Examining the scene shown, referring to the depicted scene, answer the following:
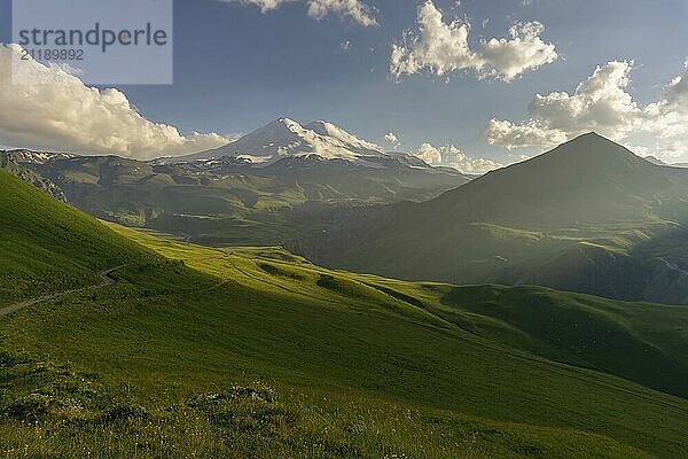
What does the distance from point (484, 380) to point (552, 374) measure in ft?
75.2

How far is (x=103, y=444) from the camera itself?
48.7 ft

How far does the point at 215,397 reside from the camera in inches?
923

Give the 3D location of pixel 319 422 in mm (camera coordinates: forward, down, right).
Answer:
(19562, 8602, -1098)

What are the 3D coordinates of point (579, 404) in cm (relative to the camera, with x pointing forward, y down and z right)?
(6075, 2418, 3258)

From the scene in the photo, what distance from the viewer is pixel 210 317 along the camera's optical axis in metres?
66.5

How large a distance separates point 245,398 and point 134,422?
20.7ft

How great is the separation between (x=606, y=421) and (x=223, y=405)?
52.9 m

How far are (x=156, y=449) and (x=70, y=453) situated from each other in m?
2.50

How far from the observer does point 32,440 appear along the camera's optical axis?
15.0m

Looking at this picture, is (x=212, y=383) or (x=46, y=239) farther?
(x=46, y=239)

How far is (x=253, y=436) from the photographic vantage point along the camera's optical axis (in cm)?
1688

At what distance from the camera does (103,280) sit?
70000 millimetres

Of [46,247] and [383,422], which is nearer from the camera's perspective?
[383,422]

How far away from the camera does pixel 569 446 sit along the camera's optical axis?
99.1 ft

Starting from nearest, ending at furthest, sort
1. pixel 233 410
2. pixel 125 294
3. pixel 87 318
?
1. pixel 233 410
2. pixel 87 318
3. pixel 125 294

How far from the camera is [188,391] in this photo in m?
29.3

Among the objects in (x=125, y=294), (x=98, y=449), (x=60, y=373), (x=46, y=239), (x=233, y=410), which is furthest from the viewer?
(x=46, y=239)

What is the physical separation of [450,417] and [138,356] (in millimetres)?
28179

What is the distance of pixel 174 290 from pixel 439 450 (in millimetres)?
65535

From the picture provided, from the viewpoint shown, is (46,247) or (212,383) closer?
(212,383)

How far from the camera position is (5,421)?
18.6 metres

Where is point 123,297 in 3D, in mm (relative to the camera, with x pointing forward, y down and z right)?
(63531, 9864, -31913)
